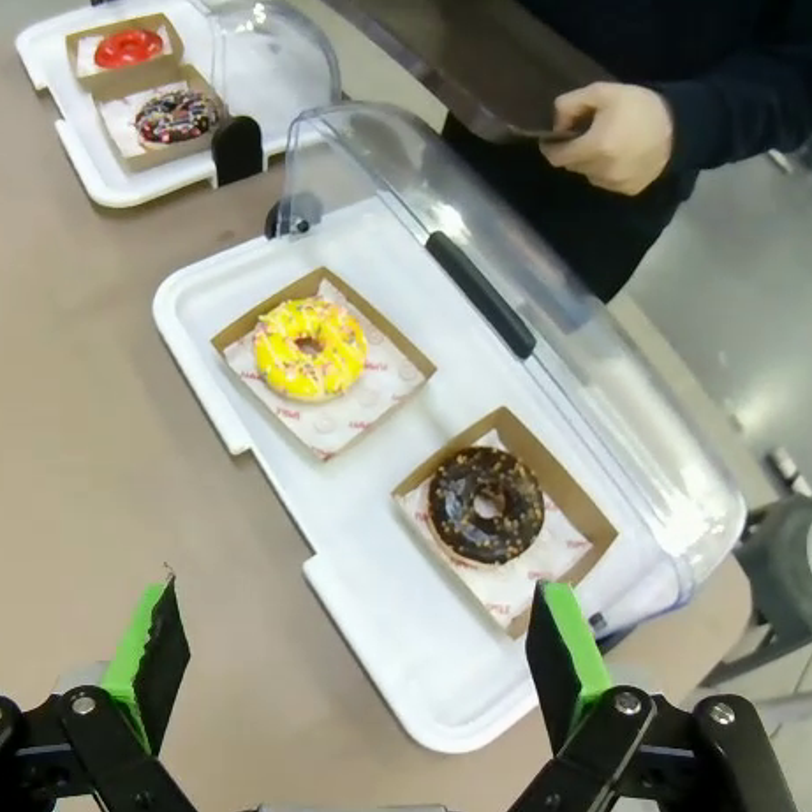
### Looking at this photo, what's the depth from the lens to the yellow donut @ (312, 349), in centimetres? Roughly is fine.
54 centimetres.

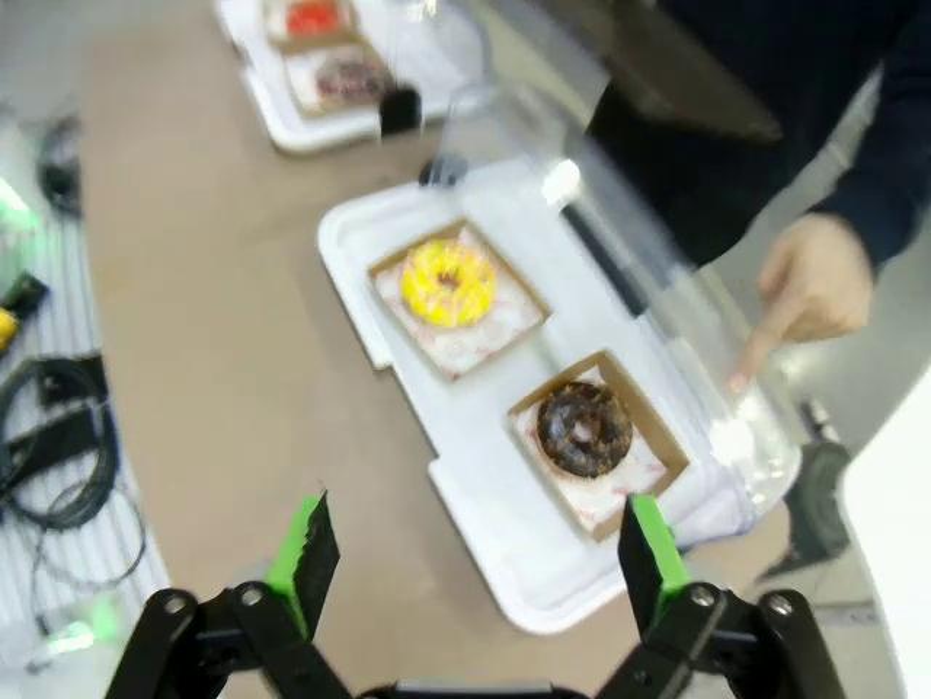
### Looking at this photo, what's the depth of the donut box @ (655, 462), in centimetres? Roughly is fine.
49 centimetres.

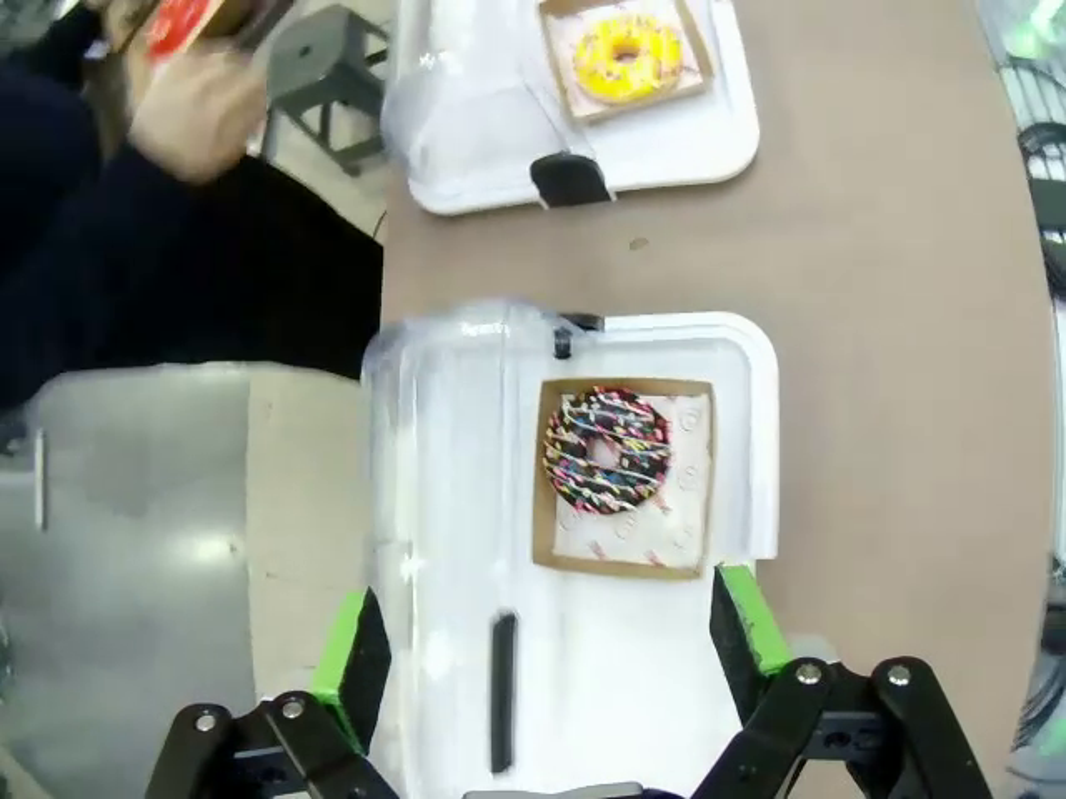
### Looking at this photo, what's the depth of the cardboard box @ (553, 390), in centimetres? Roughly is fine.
45 centimetres.

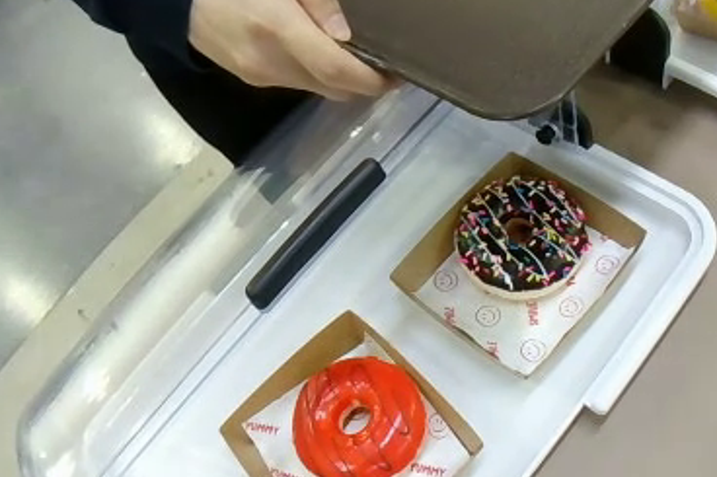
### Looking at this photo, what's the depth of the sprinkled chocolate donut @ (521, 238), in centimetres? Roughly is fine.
50 centimetres.

